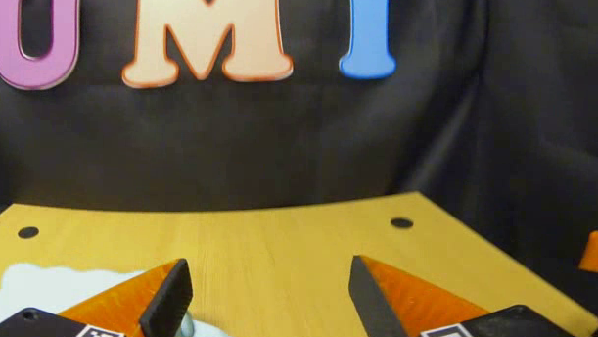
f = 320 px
**How far into the scene is the yellow wooden table near (275, 252), counting from the camera?
1: 27.1 cm 2: 53.1 cm 3: 13.9 cm**
2

**what is distance between point (316, 57) and the yellow wooden table near (275, 252)
1: 26.3 cm 2: 44.6 cm 3: 129.1 cm 4: 75.9 cm**
2

**Between point (251, 224) and point (171, 63), how far is it?
1: 128.0 cm 2: 40.4 cm 3: 71.9 cm**
2

**Any idea how far point (321, 210) is from point (404, 109)?
1: 73.5 cm 2: 34.2 cm 3: 23.3 cm 4: 50.2 cm**
2

**What depth would a depth sensor at the camera report for point (440, 50)?
1: 69.2 cm 2: 217.9 cm 3: 39.0 cm 4: 122.8 cm**
1

**Looking at this photo, what's the depth of point (316, 57)?
1: 26.9 cm 2: 61.9 cm 3: 40.8 cm**
2

